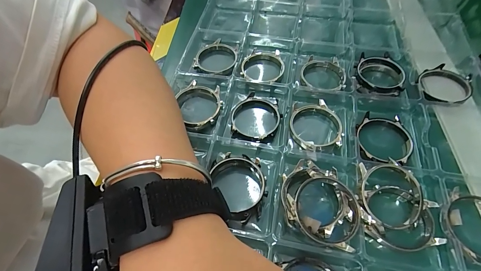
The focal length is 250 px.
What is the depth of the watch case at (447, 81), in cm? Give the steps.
Endpoints: (415, 82), (470, 82)
True span ~ 5.5 cm
Span in the image = 470 - 415 = 55 px
Distance from the camera = focal length * true span / span in the image = 250 * 5.5 / 55 = 25.0 cm
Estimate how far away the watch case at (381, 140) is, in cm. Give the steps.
Endpoints: (356, 137), (411, 137)
True span ~ 4.8 cm
Span in the image = 411 - 356 = 55 px
Distance from the camera = focal length * true span / span in the image = 250 * 4.8 / 55 = 21.8 cm
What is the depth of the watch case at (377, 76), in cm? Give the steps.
Endpoints: (355, 75), (405, 75)
True span ~ 5.1 cm
Span in the image = 405 - 355 = 50 px
Distance from the camera = focal length * true span / span in the image = 250 * 5.1 / 50 = 25.5 cm
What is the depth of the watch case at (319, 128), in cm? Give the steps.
Endpoints: (289, 124), (342, 124)
True span ~ 4.8 cm
Span in the image = 342 - 289 = 53 px
Distance from the camera = focal length * true span / span in the image = 250 * 4.8 / 53 = 22.6 cm
